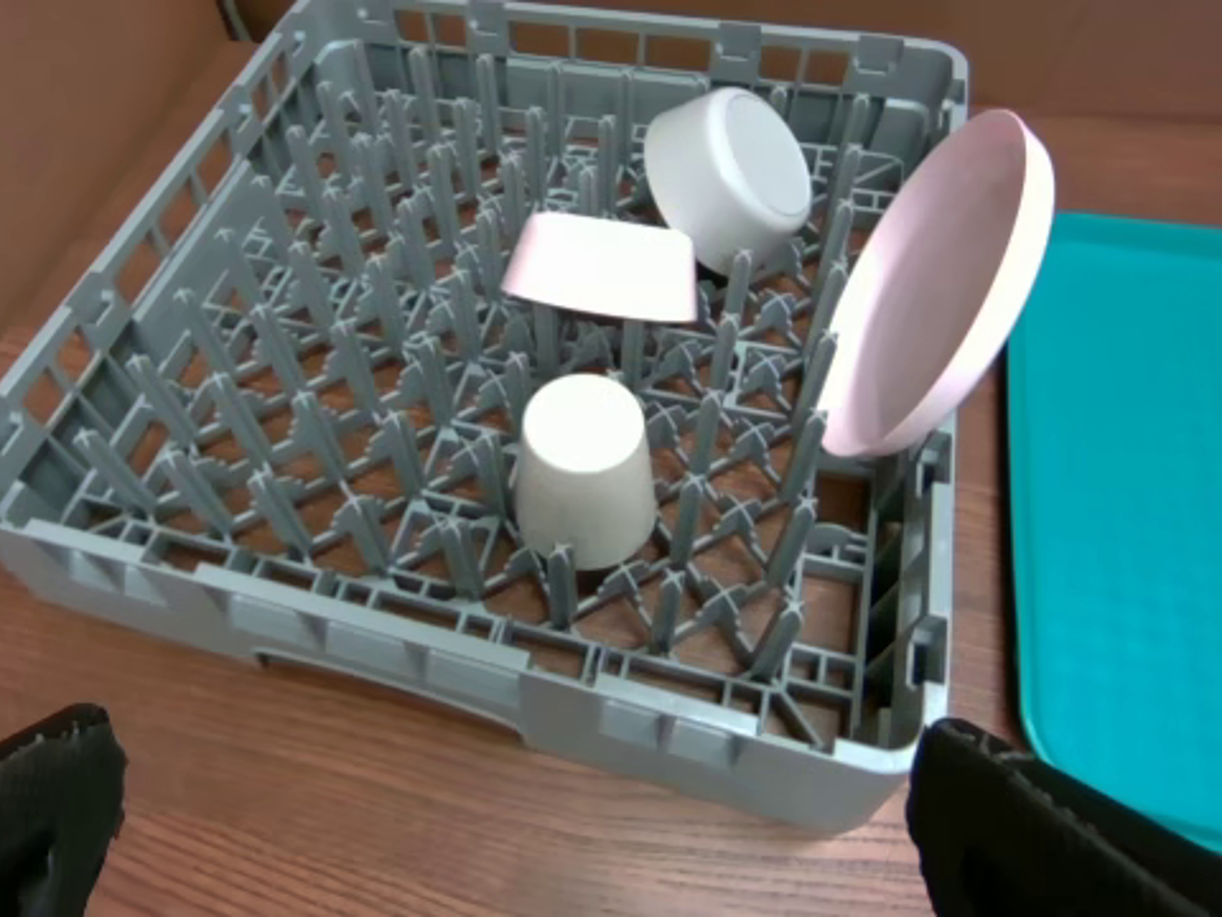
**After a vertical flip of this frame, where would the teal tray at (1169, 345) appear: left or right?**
right

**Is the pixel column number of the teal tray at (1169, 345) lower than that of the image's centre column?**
no

